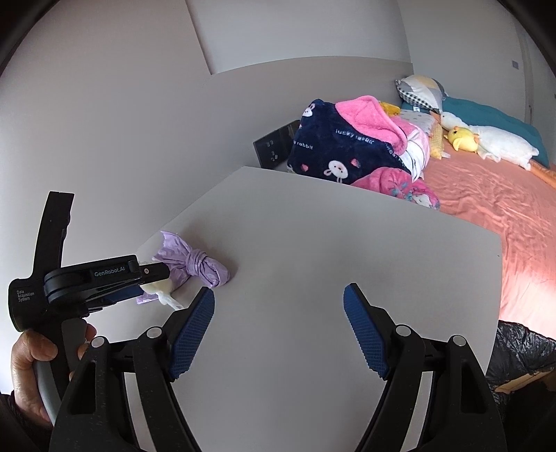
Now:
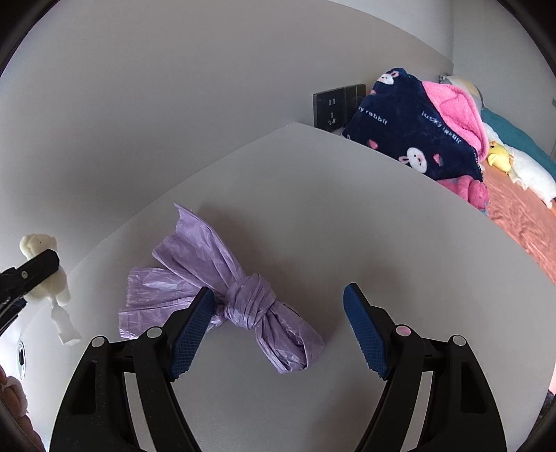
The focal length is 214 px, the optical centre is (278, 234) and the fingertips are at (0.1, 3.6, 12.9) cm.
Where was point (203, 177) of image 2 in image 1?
[183, 217]
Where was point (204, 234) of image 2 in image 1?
[188, 251]
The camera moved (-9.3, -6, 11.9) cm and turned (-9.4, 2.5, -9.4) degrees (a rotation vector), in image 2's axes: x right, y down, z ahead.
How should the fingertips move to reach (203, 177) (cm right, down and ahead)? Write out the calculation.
Same point in image 1: (183, 217)
Lens distortion: too large to triangulate
Depth by eye ~ 23.0 cm
Right of the camera ~ -8.7 cm
Down from the camera ~ -6.6 cm
Offset = (right, down, depth) - fingertips = (-8.7, -6.6, 23.0) - (0.1, 3.6, 12.9) = (-8.8, -10.2, 10.1) cm
Between the fingers? no
